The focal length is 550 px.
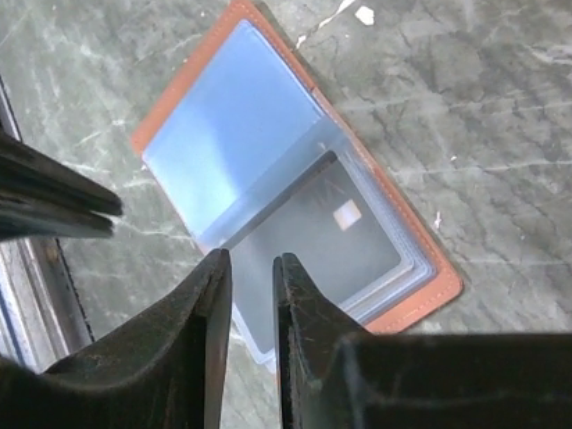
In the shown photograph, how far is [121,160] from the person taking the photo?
315 millimetres

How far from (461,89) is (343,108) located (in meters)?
0.05

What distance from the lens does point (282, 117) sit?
9.24 inches

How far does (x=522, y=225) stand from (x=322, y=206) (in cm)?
7.6

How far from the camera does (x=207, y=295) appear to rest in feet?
0.36

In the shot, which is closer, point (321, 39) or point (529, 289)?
point (529, 289)

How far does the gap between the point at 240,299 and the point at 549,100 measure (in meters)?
0.15

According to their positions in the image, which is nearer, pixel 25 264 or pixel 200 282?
pixel 200 282

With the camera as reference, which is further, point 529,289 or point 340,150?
point 340,150

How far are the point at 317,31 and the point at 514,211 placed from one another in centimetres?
10.8

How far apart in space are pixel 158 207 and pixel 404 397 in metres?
0.28

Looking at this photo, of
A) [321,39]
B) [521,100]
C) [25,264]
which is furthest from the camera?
[25,264]

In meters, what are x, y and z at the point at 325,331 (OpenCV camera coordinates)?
(0.006, 0.019, 0.089)

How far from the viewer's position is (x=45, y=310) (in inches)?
15.10

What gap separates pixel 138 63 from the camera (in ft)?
0.97

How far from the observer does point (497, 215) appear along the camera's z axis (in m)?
0.20

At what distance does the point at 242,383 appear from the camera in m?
0.28

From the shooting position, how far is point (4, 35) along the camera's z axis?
370 millimetres

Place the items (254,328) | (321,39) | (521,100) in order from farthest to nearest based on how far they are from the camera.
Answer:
(254,328), (321,39), (521,100)

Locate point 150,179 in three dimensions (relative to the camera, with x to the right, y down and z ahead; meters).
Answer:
(-0.076, -0.019, 0.302)

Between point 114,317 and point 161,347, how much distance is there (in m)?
0.27

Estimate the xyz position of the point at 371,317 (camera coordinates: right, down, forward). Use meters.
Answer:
(0.035, 0.042, 0.226)

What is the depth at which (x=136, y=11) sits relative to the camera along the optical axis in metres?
0.29
